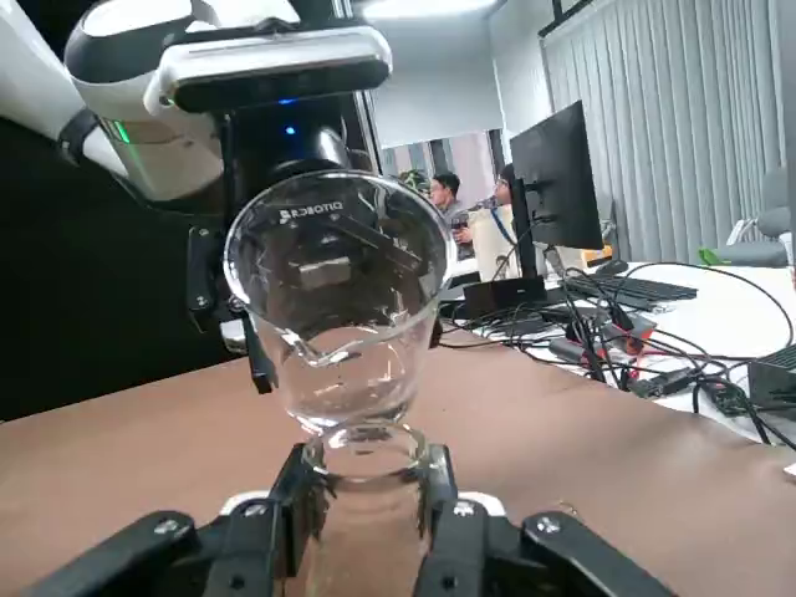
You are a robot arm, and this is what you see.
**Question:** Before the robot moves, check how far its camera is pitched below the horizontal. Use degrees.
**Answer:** 10

